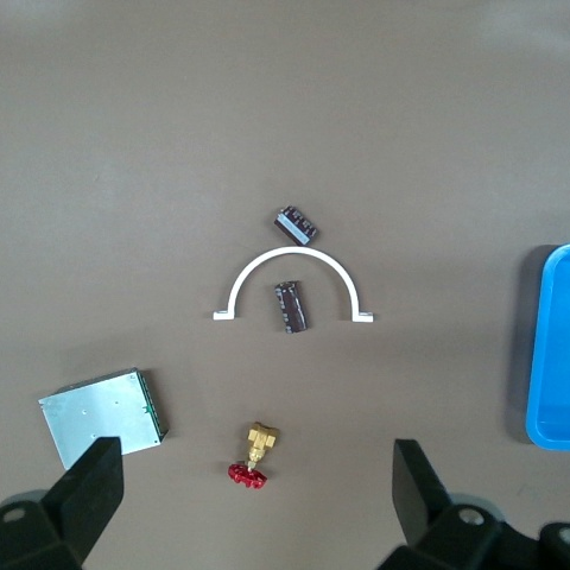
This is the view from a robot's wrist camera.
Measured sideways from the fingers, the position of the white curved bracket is 7.2 cm left.
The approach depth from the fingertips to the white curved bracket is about 40.7 cm.
